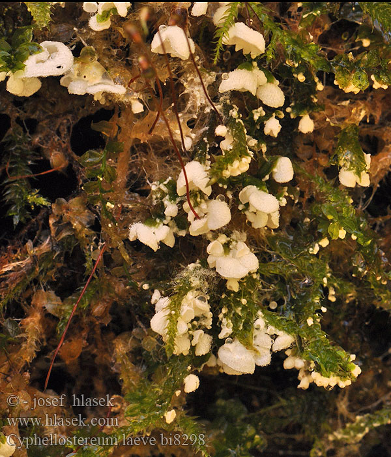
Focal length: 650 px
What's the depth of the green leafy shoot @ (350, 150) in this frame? Estimated at 7 centimeters.
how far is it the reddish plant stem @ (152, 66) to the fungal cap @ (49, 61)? Roughly 1 centimeter.
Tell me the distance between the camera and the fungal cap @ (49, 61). Maybe 7 centimeters.
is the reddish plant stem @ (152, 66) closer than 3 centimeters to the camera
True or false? False.
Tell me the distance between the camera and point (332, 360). It's about 7 centimeters away.
